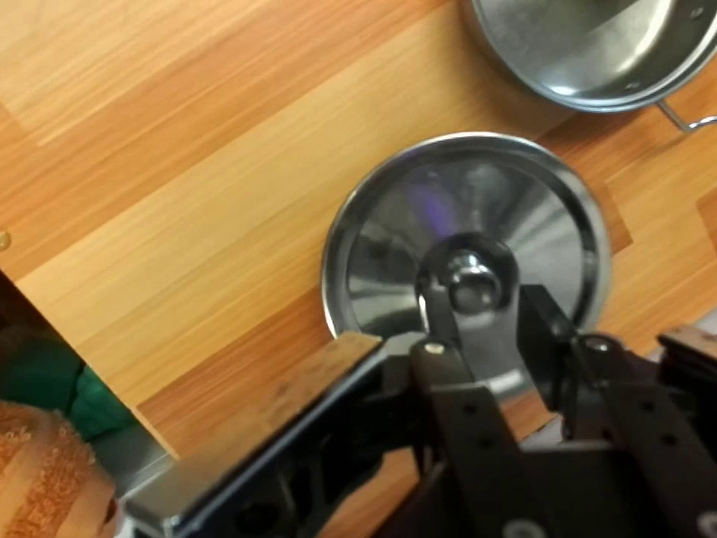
The camera sees the light-brown wooden table at column 189, row 210 at a depth of 20.0 centimetres.
The distance between the camera and the spot at column 87, row 142 comes out to 19.2 centimetres.
From the spot at column 305, row 189 to the light-brown wooden table at column 189, row 210 it is 4.1 centimetres.
The scene depth at the spot at column 523, row 158 is 17.5 centimetres.
From the viewpoint of this photo, the spot at column 64, row 175 is 19.4 centimetres away.
